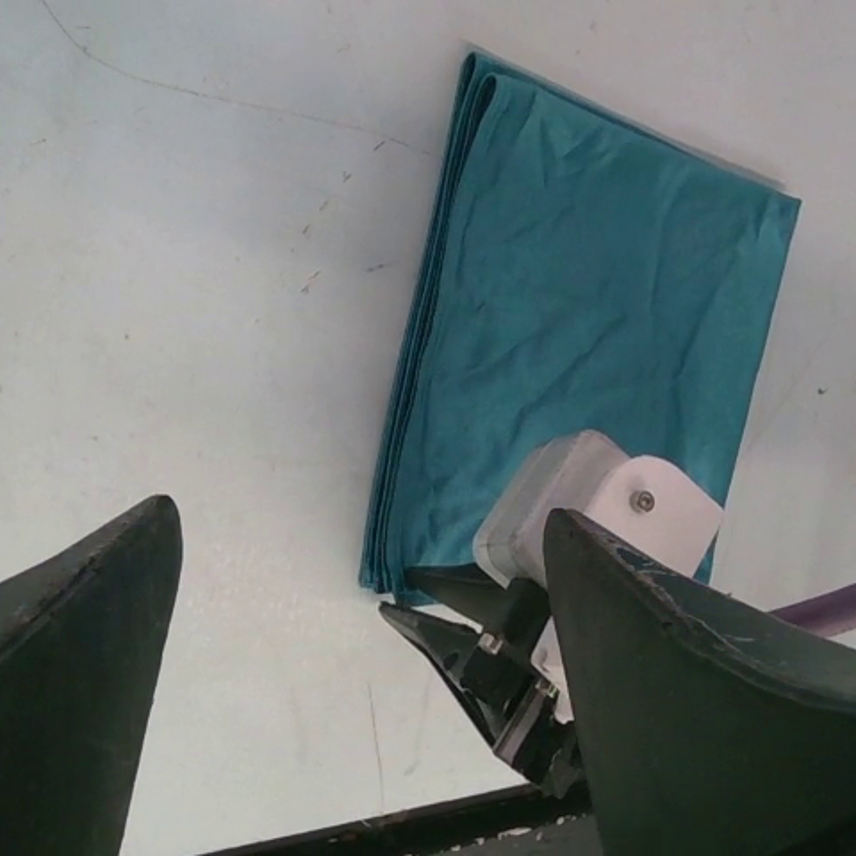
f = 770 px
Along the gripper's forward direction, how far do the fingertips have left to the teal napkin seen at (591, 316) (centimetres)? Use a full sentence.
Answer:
Only counting the approach direction, the teal napkin seen at (591, 316) is forward of the fingertip plane by 20.5 centimetres.
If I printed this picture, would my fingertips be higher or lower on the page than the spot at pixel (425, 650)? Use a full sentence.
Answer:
In the picture, the fingertips appear higher than the spot at pixel (425, 650).
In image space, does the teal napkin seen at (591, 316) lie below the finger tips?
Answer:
No.
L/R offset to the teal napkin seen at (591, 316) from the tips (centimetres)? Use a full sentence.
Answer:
For the fingers to line up with the teal napkin seen at (591, 316), the hand should shift 11.4 centimetres right.
